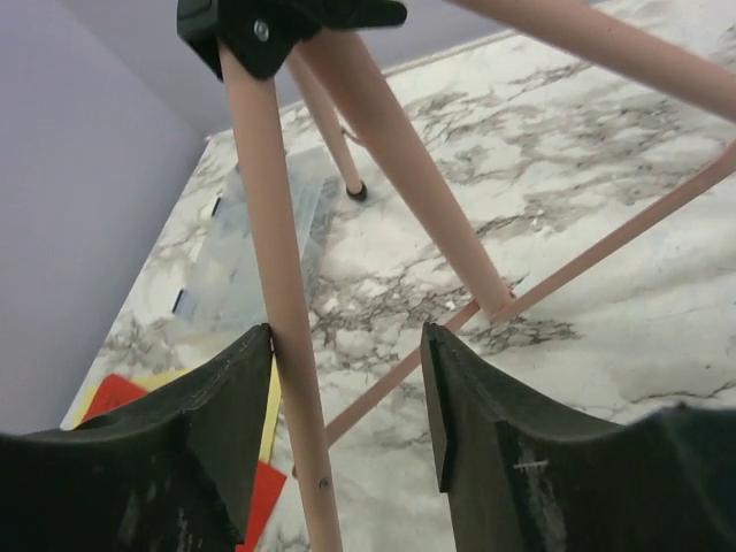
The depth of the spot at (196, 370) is one hundred three millimetres.
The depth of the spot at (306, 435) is one hundred fifty-nine millimetres.
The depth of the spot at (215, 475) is ninety-two millimetres.
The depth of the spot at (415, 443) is two hundred ninety-three millimetres.
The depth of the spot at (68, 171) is five hundred eighty-seven millimetres.
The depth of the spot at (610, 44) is one hundred thirty-two millimetres.
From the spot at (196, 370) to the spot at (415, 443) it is two hundred nineteen millimetres.
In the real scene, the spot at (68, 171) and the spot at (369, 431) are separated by five hundred forty-three millimetres, point to point.
